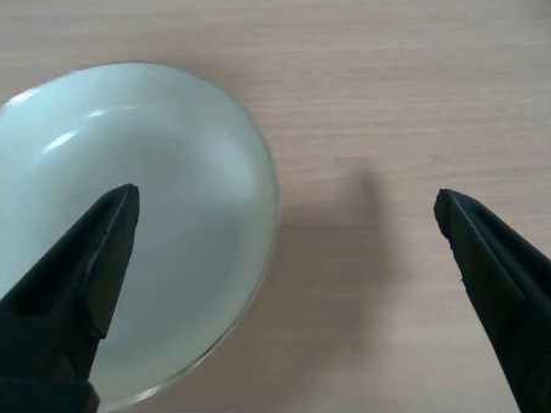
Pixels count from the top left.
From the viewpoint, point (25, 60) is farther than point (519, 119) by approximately 42 mm.
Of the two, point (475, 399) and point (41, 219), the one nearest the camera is point (475, 399).
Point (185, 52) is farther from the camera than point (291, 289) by 52 mm.
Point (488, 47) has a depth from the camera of 204 mm.
